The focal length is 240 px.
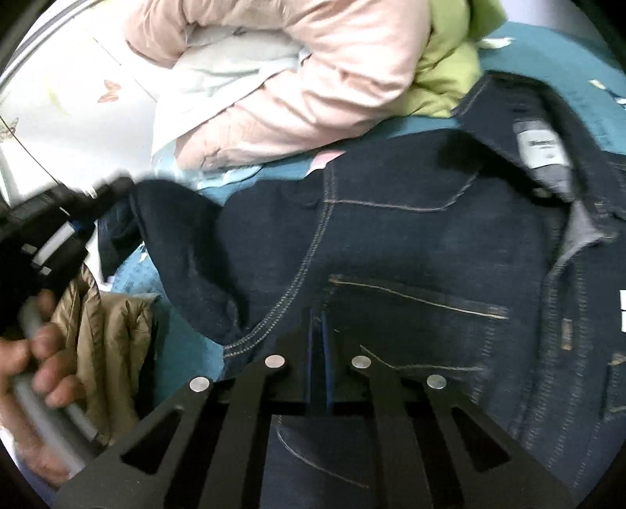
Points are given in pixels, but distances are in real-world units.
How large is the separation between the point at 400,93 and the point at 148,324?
0.401m

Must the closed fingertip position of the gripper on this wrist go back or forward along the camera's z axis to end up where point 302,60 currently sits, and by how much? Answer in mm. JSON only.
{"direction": "forward", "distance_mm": 75}

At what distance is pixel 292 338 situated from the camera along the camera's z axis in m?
0.097

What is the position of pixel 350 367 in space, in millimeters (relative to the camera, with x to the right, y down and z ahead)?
(14, 39, 76)

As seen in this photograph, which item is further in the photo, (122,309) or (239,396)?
(122,309)

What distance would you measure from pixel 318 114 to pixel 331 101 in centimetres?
2.2

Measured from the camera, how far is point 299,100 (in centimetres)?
24.1

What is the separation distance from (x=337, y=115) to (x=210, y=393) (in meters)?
0.254

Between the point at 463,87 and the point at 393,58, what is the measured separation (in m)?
0.137

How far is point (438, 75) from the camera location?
8.00 inches

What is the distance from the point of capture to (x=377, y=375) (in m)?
0.071

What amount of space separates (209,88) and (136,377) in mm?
423

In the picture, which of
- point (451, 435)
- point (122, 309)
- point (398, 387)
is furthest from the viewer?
point (122, 309)

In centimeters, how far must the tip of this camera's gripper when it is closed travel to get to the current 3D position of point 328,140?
22.3

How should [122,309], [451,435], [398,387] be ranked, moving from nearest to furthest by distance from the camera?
[451,435] < [398,387] < [122,309]

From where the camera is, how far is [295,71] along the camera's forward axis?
0.751 ft

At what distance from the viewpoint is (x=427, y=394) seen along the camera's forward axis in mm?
61

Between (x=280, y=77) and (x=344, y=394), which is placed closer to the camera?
(x=344, y=394)

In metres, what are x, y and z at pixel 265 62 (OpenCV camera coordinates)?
(-0.060, -0.254, 0.239)

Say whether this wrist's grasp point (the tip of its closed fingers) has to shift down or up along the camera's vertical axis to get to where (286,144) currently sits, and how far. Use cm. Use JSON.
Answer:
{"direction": "up", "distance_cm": 17.9}

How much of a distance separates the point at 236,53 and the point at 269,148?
0.532 ft

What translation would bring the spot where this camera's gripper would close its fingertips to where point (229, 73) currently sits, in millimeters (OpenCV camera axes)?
(-120, -304, 136)

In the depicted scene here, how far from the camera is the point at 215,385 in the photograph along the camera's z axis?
0.223ft

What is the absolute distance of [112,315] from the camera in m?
0.216

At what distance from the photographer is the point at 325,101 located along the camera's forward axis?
22.1 centimetres

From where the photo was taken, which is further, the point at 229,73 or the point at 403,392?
the point at 229,73

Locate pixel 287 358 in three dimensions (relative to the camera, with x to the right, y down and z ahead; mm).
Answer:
(-9, 39, 85)
